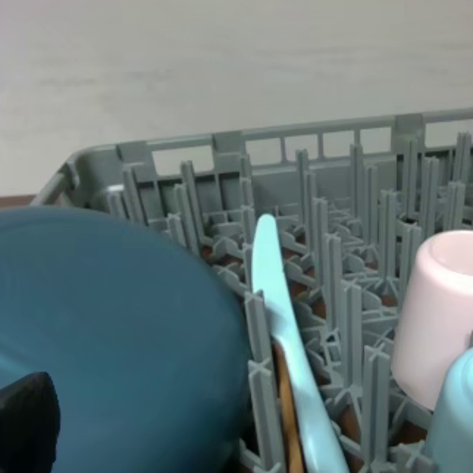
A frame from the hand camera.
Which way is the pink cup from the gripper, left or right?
Going by the photo, right.
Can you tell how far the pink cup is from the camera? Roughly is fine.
I'd estimate 231 mm.
